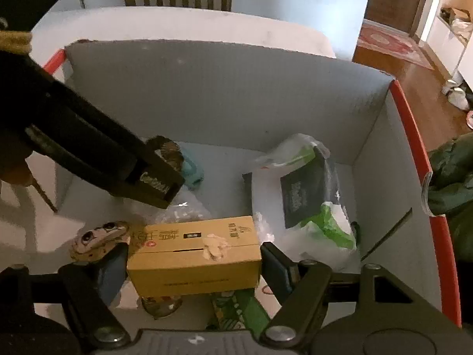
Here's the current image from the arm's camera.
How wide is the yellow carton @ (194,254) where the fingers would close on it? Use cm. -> 3.4 cm
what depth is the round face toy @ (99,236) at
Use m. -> 0.196 m
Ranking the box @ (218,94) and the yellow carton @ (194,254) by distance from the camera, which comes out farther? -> the box
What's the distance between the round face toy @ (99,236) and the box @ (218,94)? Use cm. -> 14.4 cm
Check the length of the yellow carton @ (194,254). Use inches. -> 2.3 in
